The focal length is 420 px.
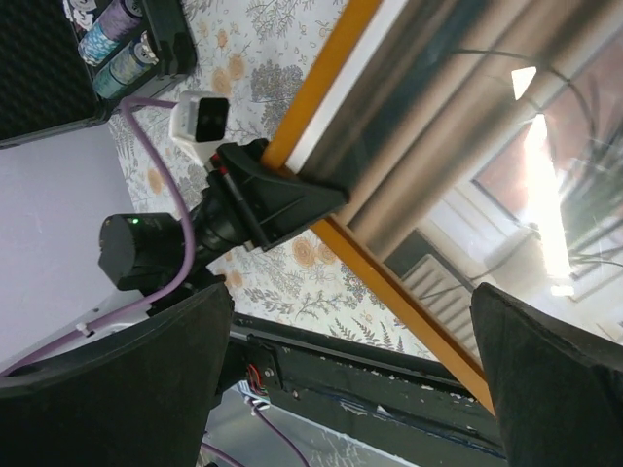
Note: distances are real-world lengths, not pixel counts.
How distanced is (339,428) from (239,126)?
1.427 feet

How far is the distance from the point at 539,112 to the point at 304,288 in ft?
1.194

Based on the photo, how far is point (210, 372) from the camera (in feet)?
0.423

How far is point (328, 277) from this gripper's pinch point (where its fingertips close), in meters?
0.369

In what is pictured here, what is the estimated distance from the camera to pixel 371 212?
0.359 m

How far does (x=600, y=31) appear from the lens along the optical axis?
0.792ft

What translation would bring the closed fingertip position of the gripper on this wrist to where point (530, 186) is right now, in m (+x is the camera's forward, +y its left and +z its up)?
(0.140, -0.143, 0.054)

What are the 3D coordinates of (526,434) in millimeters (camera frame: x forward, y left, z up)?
(95, -52, -48)

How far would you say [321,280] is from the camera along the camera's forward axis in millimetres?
528

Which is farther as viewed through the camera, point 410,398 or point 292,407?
point 292,407

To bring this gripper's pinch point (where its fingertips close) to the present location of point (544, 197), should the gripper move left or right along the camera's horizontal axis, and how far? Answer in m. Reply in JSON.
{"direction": "right", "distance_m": 0.152}

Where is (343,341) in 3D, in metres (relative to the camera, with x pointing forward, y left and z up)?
(0.535, -0.041, -0.139)

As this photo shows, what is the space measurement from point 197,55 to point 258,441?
2.147ft

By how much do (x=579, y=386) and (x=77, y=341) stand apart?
438 millimetres

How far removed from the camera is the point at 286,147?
377mm

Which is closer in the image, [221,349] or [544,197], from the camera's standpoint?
[221,349]

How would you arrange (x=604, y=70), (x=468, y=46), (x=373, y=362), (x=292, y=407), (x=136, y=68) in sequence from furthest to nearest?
(x=292, y=407)
(x=136, y=68)
(x=373, y=362)
(x=468, y=46)
(x=604, y=70)

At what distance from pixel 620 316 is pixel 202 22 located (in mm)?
543

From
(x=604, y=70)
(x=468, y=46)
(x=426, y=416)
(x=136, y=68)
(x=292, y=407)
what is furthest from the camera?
(x=292, y=407)

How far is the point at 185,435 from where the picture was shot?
0.360ft

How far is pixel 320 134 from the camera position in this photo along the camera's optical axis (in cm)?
35.9

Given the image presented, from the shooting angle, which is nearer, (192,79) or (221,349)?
(221,349)

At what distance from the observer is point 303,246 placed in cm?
53.2

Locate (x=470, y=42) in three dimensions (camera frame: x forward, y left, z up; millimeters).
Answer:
(282, -110, 133)

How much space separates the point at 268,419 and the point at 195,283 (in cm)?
39.2

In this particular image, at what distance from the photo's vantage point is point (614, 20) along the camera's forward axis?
0.761ft

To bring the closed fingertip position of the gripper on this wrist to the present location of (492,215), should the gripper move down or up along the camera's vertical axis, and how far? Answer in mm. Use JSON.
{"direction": "up", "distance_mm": 34}
